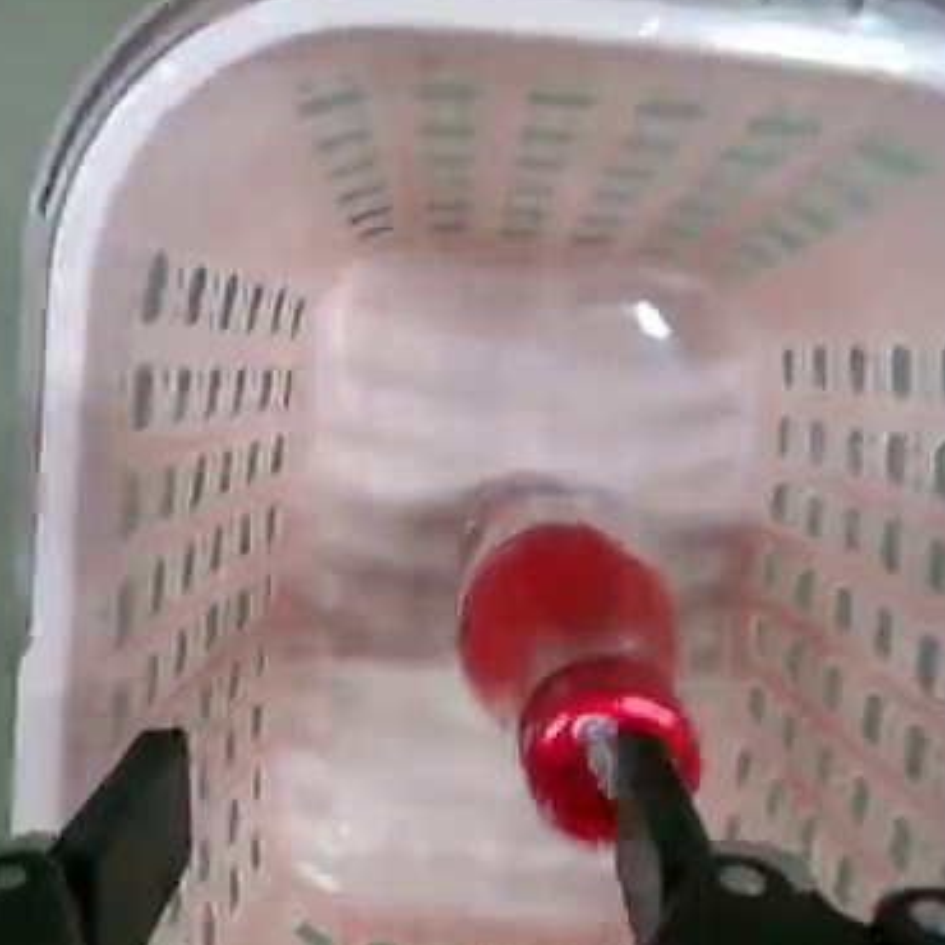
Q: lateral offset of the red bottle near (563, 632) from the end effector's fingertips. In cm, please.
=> right: 2.7 centimeters
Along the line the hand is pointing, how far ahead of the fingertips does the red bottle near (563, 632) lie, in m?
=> 0.028 meters
